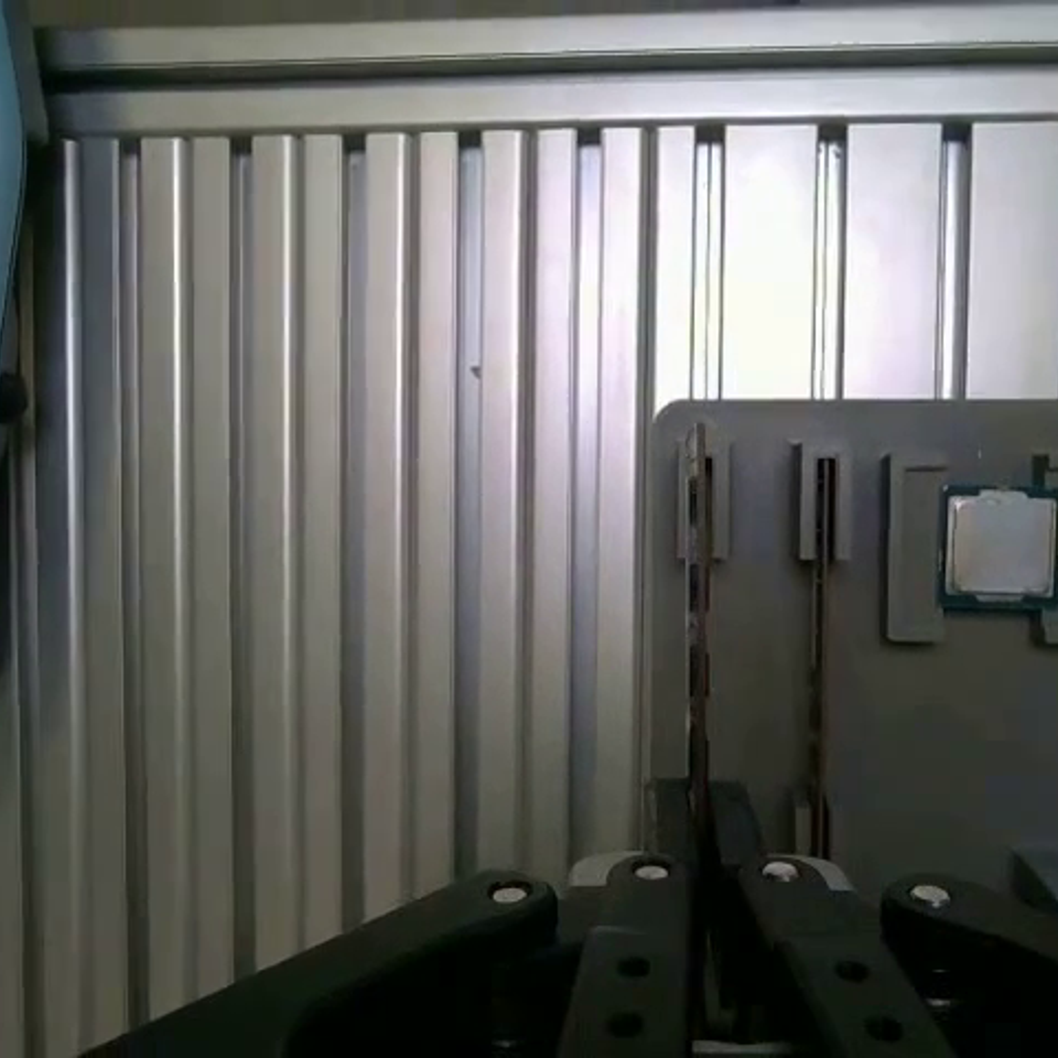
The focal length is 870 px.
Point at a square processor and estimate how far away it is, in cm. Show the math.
Pixel: (1001, 534)
Opposite edges: (1000, 488), (1000, 607)
Size in pixels = 607 - 488 = 119 px
Real size ≈ 3.6 cm
Depth = focal length * real size / size in pixels = 870 * 3.6 / 119 = 26.3 cm
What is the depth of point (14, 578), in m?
0.304
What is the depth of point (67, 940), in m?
0.308
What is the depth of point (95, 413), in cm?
29.9
